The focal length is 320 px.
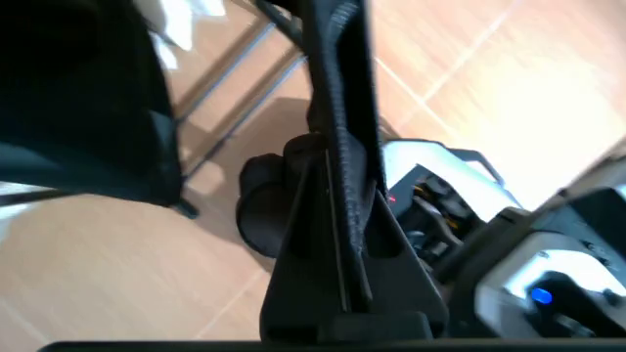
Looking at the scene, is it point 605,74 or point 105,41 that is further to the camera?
point 605,74

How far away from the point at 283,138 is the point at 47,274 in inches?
40.67

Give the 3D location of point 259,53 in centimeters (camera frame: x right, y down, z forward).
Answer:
(-18.3, -45.0, 116.4)

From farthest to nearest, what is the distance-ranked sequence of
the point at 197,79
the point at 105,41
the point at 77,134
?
1. the point at 197,79
2. the point at 105,41
3. the point at 77,134

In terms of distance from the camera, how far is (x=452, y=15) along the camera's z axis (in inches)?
46.10

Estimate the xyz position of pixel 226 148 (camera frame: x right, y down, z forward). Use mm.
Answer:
(-308, -104, 1182)

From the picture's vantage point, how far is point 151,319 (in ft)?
3.978

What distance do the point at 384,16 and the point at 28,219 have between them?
1.527 metres

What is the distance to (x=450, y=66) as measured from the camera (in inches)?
46.46

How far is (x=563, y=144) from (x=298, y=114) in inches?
39.90

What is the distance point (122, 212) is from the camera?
1.189 m

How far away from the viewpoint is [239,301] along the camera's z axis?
47.81 inches

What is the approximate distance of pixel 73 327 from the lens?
120.9 centimetres

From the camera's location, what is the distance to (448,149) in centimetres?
96.4

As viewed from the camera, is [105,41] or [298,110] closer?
[105,41]

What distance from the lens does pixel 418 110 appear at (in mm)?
1186

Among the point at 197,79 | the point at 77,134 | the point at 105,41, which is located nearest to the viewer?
the point at 77,134

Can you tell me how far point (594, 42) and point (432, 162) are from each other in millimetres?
868

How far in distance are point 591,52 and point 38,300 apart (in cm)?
229.5

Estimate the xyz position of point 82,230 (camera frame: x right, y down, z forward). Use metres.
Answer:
(-0.855, 0.205, 1.188)

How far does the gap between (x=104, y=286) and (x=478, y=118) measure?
1556 mm

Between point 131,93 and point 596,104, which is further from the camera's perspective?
point 596,104

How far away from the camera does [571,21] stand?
3.865 ft
